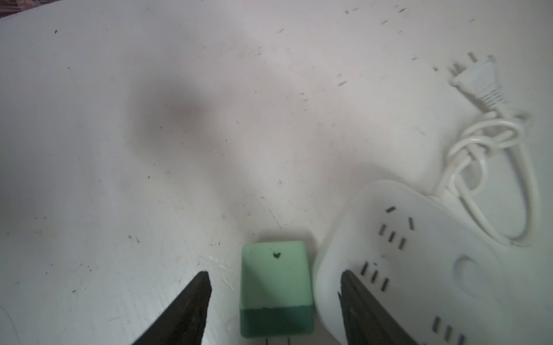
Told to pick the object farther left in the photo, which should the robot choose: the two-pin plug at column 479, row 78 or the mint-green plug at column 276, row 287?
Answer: The mint-green plug
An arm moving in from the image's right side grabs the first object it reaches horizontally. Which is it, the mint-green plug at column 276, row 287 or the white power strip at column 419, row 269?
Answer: The white power strip
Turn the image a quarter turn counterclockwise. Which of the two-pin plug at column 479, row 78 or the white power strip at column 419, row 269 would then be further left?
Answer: The two-pin plug
